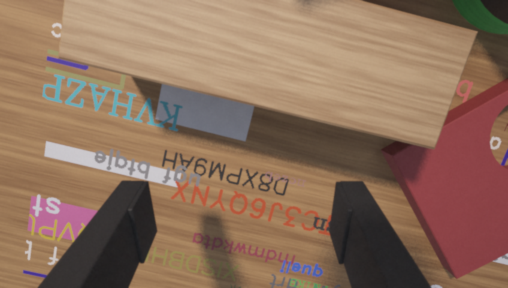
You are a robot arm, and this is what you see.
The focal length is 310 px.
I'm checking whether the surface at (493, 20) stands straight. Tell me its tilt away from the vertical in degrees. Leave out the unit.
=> 1
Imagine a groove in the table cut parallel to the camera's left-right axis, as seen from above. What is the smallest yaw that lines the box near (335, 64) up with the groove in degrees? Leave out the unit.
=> 14
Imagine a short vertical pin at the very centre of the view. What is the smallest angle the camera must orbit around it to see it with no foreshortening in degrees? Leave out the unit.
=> 78
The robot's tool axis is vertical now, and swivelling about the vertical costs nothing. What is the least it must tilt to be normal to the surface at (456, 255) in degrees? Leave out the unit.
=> 0
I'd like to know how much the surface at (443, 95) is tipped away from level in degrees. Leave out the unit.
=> 0
